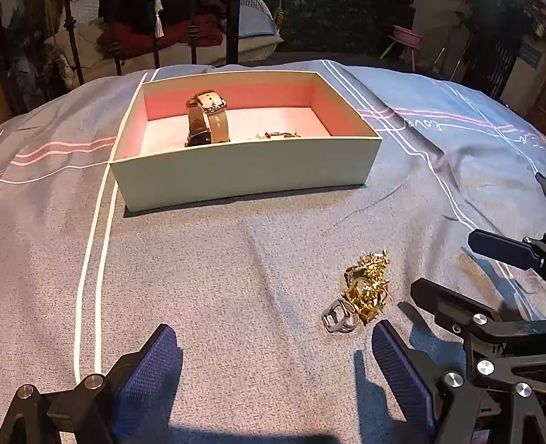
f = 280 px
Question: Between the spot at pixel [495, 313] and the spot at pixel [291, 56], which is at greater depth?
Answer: the spot at pixel [291, 56]

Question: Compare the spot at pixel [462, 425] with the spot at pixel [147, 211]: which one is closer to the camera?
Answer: the spot at pixel [462, 425]

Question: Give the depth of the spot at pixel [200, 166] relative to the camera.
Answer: 7.0in

